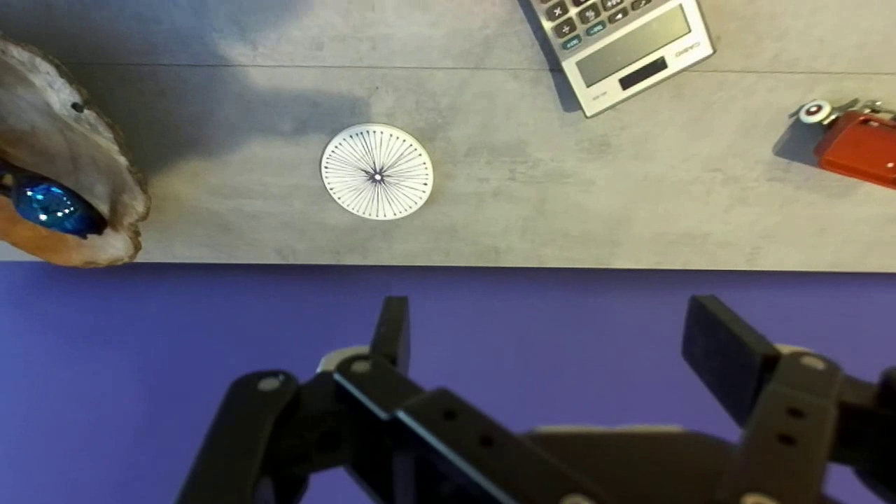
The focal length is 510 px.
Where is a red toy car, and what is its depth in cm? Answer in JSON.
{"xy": [857, 145], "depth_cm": 41.5}
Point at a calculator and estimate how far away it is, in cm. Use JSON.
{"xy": [626, 43], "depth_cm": 37.9}
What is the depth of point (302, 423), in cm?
11.0
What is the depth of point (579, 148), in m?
0.464
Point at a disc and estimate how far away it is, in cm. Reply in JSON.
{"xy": [374, 162], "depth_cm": 46.9}
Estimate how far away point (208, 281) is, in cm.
58.5
